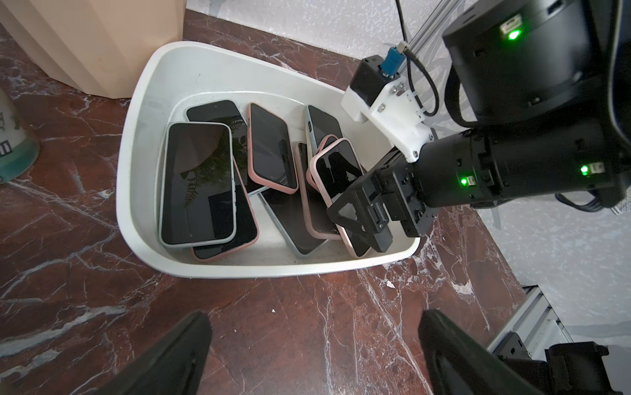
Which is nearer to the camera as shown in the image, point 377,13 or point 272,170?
point 272,170

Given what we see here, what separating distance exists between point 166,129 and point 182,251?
0.467 ft

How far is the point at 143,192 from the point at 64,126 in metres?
0.142

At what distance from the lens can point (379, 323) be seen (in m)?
0.310

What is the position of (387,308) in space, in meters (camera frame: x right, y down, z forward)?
(0.110, 0.155, 0.327)

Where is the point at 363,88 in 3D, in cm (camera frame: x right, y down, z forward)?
(4.4, -9.0, 19.8)

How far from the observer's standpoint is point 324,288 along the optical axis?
11.68 inches

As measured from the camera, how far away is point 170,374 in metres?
0.072

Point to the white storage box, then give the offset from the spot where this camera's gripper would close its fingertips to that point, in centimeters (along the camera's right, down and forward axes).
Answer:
(143, 171), offset (-16.5, -7.3, 11.8)

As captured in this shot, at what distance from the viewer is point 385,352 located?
0.970 feet

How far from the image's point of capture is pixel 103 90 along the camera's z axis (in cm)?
26.5

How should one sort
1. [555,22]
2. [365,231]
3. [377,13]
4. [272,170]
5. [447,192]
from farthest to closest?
1. [377,13]
2. [272,170]
3. [365,231]
4. [447,192]
5. [555,22]

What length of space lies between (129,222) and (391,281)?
0.341 meters

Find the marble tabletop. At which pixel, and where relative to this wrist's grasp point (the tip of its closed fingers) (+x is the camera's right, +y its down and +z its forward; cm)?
(307, 290), offset (-0.8, 6.3, 19.0)

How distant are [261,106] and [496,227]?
0.681m

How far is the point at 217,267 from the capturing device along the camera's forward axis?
0.586 ft

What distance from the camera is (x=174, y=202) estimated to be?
0.778 feet

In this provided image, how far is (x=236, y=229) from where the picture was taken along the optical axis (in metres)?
0.254

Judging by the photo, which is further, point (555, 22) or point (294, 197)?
point (294, 197)
